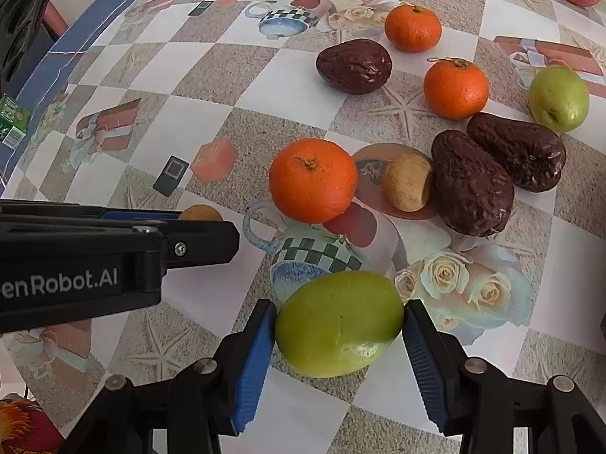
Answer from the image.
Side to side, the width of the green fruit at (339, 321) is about 5cm.
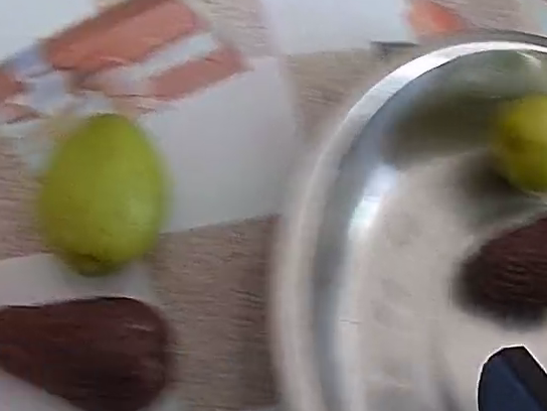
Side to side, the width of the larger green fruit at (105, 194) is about 4cm.
